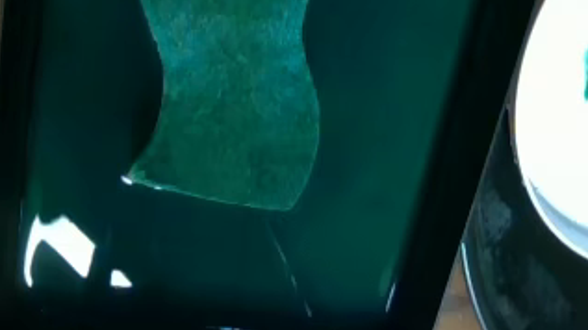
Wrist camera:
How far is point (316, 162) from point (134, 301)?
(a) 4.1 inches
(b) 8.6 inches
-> (a) 4.1 inches
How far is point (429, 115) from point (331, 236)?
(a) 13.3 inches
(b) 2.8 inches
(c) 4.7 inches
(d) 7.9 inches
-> (b) 2.8 inches
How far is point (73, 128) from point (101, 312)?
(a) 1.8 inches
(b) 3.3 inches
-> (b) 3.3 inches
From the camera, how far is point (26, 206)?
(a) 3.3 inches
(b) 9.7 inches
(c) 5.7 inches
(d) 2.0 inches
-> (b) 9.7 inches
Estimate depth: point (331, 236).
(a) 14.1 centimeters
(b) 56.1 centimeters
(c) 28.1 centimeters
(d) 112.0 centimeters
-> (c) 28.1 centimeters
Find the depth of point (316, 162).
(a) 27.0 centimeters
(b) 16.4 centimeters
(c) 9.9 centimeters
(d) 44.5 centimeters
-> (a) 27.0 centimeters
